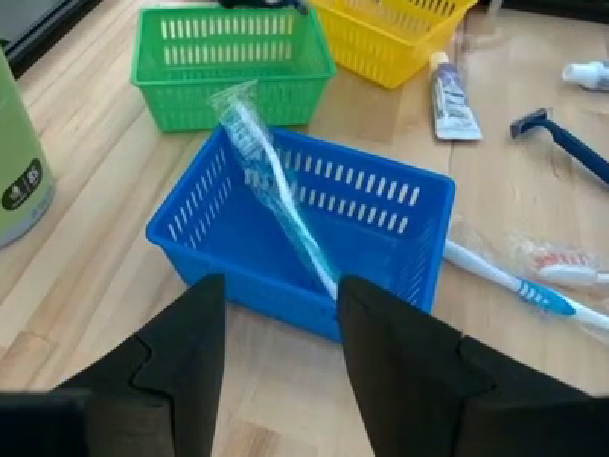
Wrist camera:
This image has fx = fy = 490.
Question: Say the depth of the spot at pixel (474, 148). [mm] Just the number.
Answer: 416

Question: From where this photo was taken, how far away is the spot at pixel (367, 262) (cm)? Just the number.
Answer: 33.1

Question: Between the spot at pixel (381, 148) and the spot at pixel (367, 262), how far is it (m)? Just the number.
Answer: 0.117

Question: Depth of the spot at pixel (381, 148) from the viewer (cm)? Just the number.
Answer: 40.7

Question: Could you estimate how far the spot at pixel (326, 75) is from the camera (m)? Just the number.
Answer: 0.366

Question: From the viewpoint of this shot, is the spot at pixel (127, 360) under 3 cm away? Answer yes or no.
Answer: No.

